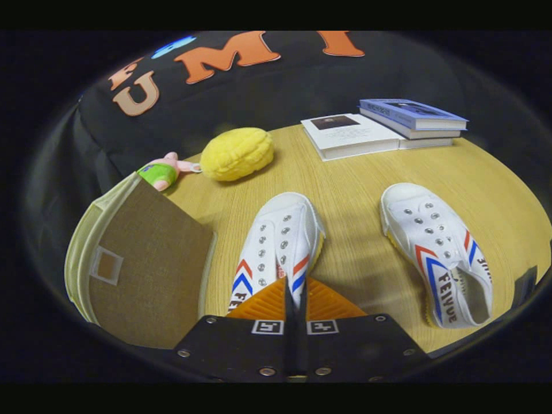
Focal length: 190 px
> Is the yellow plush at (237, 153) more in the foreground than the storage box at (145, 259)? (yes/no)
No
